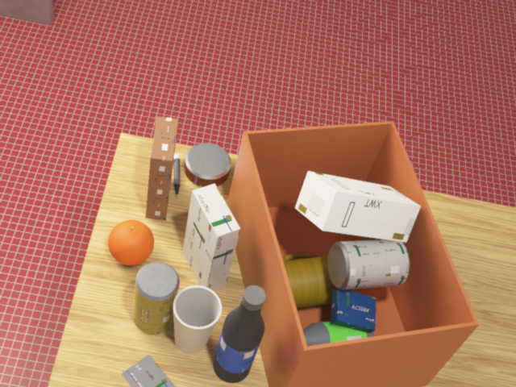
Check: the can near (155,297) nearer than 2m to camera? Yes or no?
yes
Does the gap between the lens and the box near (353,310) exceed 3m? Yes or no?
no
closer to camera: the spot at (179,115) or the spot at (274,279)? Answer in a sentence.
The spot at (274,279) sits closer.
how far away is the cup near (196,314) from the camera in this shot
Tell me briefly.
Estimated at 1.23m.
